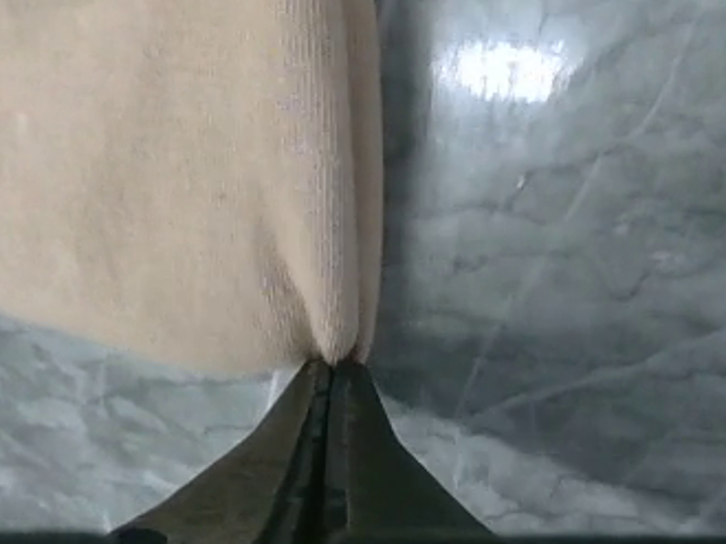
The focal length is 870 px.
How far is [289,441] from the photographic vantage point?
0.103 meters

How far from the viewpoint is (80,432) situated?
21.3 centimetres

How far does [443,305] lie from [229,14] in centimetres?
5.4

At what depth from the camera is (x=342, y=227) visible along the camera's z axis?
12.5 cm

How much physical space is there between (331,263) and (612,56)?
4.9 cm

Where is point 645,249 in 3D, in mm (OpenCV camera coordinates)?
(38, -3, 116)

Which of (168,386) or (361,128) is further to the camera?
(168,386)

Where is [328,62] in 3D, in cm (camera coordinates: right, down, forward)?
(-0.4, -2.7, 11.3)

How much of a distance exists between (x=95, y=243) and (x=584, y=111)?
0.289 ft

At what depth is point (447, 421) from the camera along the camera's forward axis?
0.149 meters

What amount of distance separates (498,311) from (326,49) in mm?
47

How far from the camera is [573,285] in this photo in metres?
0.124

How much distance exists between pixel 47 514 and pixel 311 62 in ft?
0.596

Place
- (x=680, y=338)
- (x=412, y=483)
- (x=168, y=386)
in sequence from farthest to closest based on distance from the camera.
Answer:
(x=168, y=386) > (x=680, y=338) > (x=412, y=483)

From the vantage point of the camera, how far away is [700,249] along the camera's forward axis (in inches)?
4.41

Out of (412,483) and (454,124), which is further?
(454,124)

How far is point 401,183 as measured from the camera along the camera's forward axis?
0.426 feet

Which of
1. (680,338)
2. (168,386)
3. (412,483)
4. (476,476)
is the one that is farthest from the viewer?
(168,386)

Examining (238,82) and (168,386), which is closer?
(238,82)

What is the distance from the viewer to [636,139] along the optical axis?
0.109 meters

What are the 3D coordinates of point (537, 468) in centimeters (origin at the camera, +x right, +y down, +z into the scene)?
(2.9, 3.3, 14.4)

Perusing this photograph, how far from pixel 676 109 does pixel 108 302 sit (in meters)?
0.104

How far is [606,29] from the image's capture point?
4.11 inches
